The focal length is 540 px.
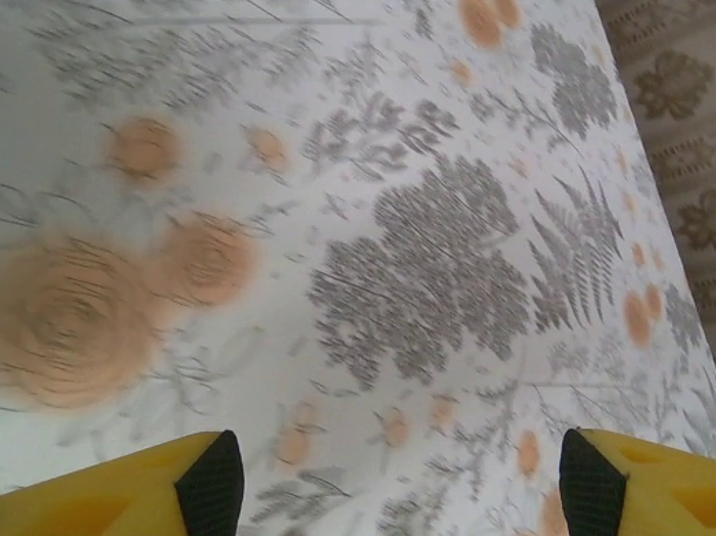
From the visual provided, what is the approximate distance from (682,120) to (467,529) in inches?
18.12

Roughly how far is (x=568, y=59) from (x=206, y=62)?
0.310m

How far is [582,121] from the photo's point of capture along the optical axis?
1.273ft

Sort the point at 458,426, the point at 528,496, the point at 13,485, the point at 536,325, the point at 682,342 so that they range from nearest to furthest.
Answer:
the point at 13,485 < the point at 458,426 < the point at 528,496 < the point at 536,325 < the point at 682,342

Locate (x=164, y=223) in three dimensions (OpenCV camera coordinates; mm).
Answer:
(-60, -14, 169)

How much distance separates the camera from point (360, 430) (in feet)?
0.659

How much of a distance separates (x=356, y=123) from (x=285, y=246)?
0.233 feet

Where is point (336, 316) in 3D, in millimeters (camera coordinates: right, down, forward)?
(-8, 18, 204)

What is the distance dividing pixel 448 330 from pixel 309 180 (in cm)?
9.3

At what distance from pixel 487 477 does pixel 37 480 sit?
17.8cm

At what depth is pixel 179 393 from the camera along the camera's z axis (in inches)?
6.34

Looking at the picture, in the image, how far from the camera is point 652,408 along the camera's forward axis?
1.210ft

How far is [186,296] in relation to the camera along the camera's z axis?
0.552ft

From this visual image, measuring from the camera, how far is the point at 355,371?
0.204 meters

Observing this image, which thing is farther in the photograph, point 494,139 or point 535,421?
point 494,139

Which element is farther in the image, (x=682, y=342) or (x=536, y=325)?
(x=682, y=342)

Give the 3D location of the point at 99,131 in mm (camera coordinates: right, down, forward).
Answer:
(-76, -40, 161)

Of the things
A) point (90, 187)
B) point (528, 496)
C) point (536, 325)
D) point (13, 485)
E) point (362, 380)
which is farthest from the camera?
point (536, 325)

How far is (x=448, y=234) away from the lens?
0.258 metres

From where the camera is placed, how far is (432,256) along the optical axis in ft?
0.809

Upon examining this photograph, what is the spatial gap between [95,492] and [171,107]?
0.136m

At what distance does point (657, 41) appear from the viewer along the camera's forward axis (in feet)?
1.625

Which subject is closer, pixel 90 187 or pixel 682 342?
pixel 90 187
